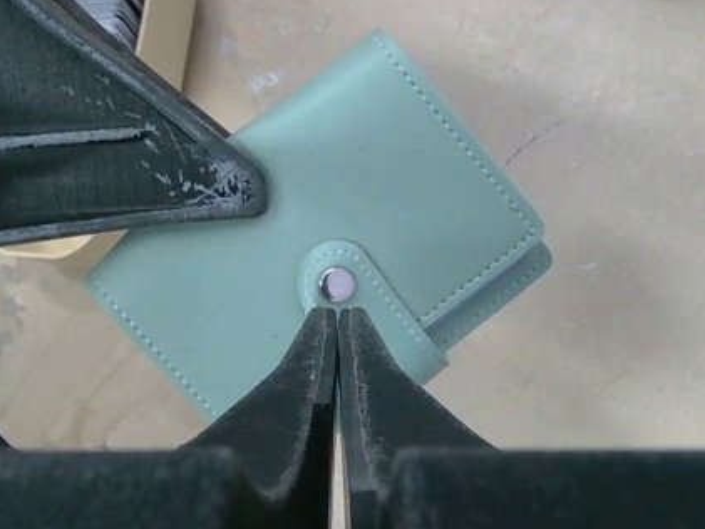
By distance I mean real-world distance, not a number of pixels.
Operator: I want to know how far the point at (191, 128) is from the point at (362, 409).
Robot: 10.9 cm
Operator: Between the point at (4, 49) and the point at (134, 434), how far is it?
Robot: 25.3 cm
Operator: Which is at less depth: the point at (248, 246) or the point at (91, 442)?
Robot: the point at (248, 246)
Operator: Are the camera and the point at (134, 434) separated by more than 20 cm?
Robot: yes
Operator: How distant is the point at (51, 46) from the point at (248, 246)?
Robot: 6.8 cm
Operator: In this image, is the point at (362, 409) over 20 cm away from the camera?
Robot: no
